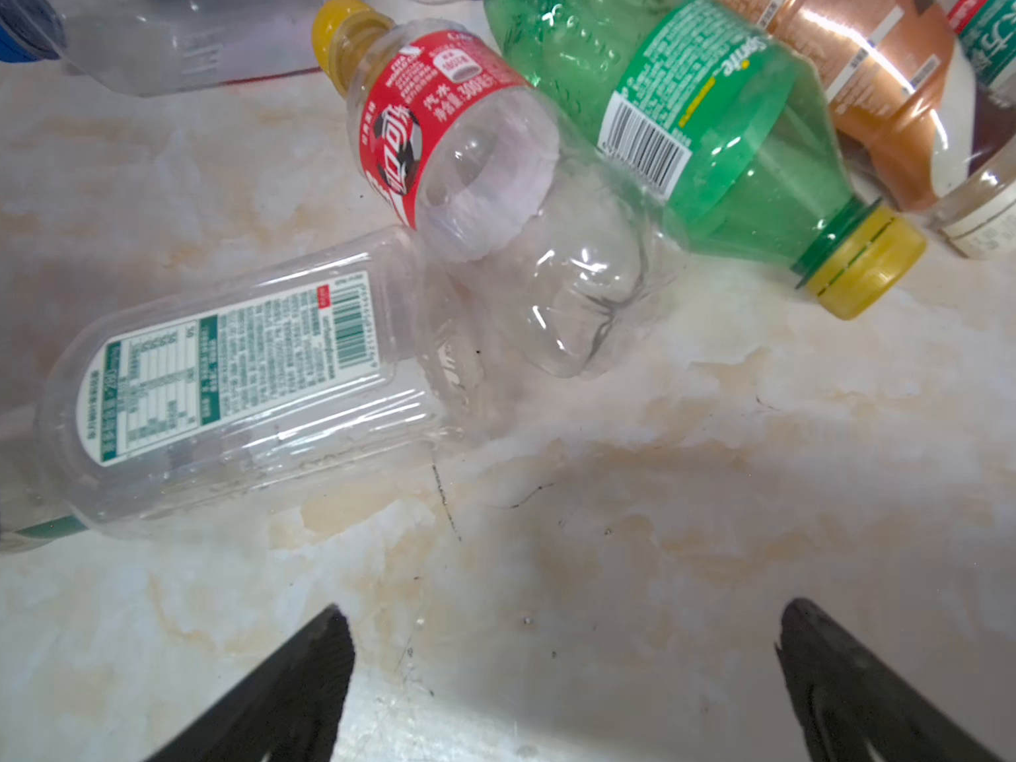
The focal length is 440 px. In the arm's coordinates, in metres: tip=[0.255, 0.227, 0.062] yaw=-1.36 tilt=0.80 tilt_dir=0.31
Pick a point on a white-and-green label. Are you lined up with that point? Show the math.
White-and-green label: at (236, 381)
Spot straight below the gripper: (576, 595)
Error right in the picture: about -0.078 m
Error up in the picture: about 0.051 m
Picture right, in the arm's axes = (cos(yaw), sin(yaw)) = (cos(-1.36), sin(-1.36)) = (0.209, -0.978)
Picture up, in the arm's axes = (-sin(yaw), cos(yaw)) = (0.978, 0.209)
Move = error right * picture right + error up * picture up = -0.078 * (0.209, -0.978) + 0.051 * (0.978, 0.209) = (0.034, 0.087) m
Target = tip + move = (0.255, 0.227) + (0.034, 0.087) = (0.289, 0.314) m
Distance to move = sqrt(0.034^2 + 0.087^2) = 0.093 m
Lined up (within 0.02 m)? 0.093 >= 0.02, so no
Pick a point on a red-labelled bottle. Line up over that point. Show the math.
Red-labelled bottle: at (442, 135)
Spot straight below the gripper: (576, 595)
Error right in the picture: about -0.031 m
Error up in the picture: about 0.117 m
Picture right, in the arm's axes = (cos(yaw), sin(yaw)) = (cos(-1.36), sin(-1.36)) = (0.209, -0.978)
Picture up, in the arm's axes = (-sin(yaw), cos(yaw)) = (0.978, 0.209)
Move = error right * picture right + error up * picture up = -0.031 * (0.209, -0.978) + 0.117 * (0.978, 0.209) = (0.108, 0.055) m
Target = tip + move = (0.255, 0.227) + (0.108, 0.055) = (0.363, 0.282) m
Distance to move = sqrt(0.108^2 + 0.055^2) = 0.121 m
Lined up before the move (within 0.02 m)? 0.121 >= 0.02, so no
